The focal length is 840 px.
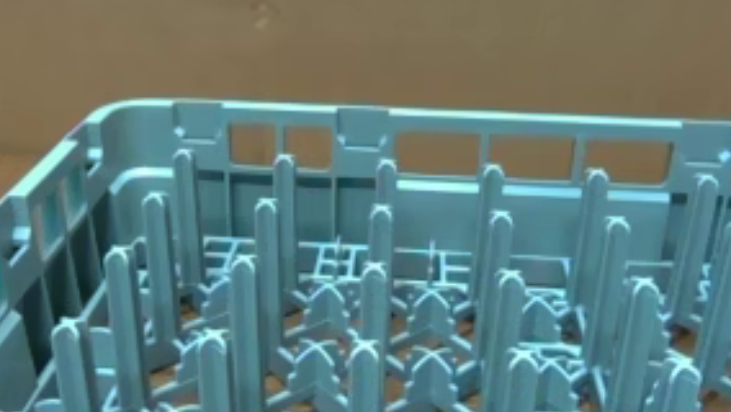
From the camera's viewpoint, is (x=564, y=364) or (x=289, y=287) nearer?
(x=564, y=364)

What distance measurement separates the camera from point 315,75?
598 mm

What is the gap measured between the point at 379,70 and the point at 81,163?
239 mm

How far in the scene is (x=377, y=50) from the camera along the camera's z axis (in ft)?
1.92

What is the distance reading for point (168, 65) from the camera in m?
0.61

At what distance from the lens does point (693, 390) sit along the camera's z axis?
290mm

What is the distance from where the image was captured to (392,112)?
1.507 feet

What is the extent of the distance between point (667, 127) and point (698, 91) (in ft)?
0.49

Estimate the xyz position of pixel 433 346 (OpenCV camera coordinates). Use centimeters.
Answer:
(3.4, 7.1, 42.8)

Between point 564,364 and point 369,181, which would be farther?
point 369,181

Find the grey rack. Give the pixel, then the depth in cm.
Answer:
(539, 158), 49.8 cm

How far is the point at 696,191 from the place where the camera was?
0.45 m

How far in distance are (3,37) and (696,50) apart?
19.46 inches

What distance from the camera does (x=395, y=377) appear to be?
40.3 cm

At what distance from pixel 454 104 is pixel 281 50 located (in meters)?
0.13

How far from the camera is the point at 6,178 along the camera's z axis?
622 millimetres

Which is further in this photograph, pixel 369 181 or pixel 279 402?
pixel 369 181

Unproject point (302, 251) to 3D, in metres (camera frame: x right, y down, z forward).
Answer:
(-0.037, 0.026, 0.485)
